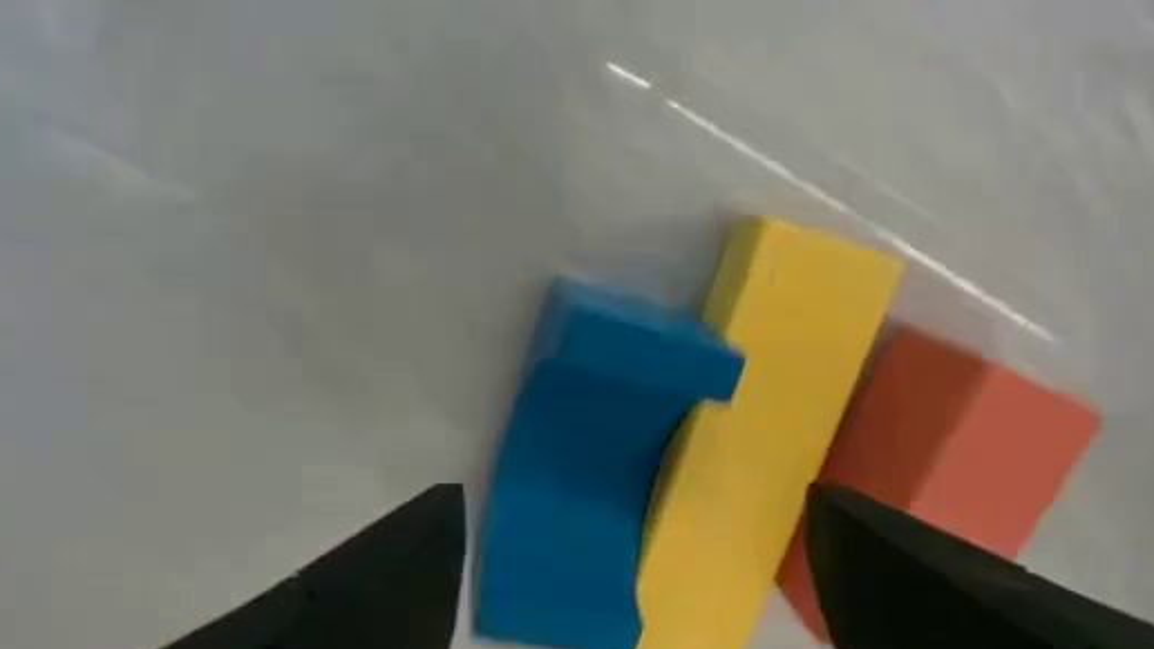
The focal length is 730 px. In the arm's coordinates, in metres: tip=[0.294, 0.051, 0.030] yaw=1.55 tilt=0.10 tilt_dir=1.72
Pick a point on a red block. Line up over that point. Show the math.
Red block: pixel (962, 439)
Going straight down, the gripper lands at: (629, 456)
Offset right in the image ≈ 0.057 m
Offset up in the image ≈ 0.006 m
Image right, in the arm's axes = (cos(yaw), sin(yaw)) = (cos(1.55), sin(1.55)) = (0.021, 1.000)
Image up, in the arm's axes = (-sin(yaw), cos(yaw)) = (-1.000, 0.021)
Move = offset right · image right + offset up · image up = 0.057 · (0.021, 1.000) + 0.006 · (-1.000, 0.021) = (-0.005, 0.057) m
New position = tip + move = (0.294, 0.051) + (-0.005, 0.057) = (0.289, 0.108) m
Distance to move = √((-0.005)² + 0.057²) = 0.057 m
Lined up before the move (within 0.02 m)? 0.057 ≥ 0.02, so no
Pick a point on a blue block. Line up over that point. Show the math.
Blue block: pixel (629, 359)
Going straight down, the gripper lands at: (629, 456)
Offset right in the image ≈ -0.001 m
Offset up in the image ≈ 0.020 m
Image right, in the arm's axes = (cos(yaw), sin(yaw)) = (cos(1.55), sin(1.55)) = (0.021, 1.000)
Image up, in the arm's axes = (-sin(yaw), cos(yaw)) = (-1.000, 0.021)
Move = offset right · image right + offset up · image up = -0.001 · (0.021, 1.000) + 0.020 · (-1.000, 0.021) = (-0.020, -0.001) m
New position = tip + move = (0.294, 0.051) + (-0.020, -0.001) = (0.274, 0.050) m
Distance to move = √((-0.020)² + (-0.001)²) = 0.02002 m
Lined up before the move (within 0.02 m)? 0.02002 ≥ 0.02, so no
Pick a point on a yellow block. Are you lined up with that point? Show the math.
Yellow block: pixel (799, 298)
Going straight down, the gripper lands at: (629, 456)
Offset right in the image ≈ 0.028 m
Offset up in the image ≈ 0.029 m
Image right, in the arm's axes = (cos(yaw), sin(yaw)) = (cos(1.55), sin(1.55)) = (0.021, 1.000)
Image up, in the arm's axes = (-sin(yaw), cos(yaw)) = (-1.000, 0.021)
Move = offset right · image right + offset up · image up = 0.028 · (0.021, 1.000) + 0.029 · (-1.000, 0.021) = (-0.028, 0.029) m
New position = tip + move = (0.294, 0.051) + (-0.028, 0.029) = (0.266, 0.080) m
Distance to move = √((-0.028)² + 0.029²) = 0.040 m
Lined up (within 0.02 m)? 0.040 ≥ 0.02, so no
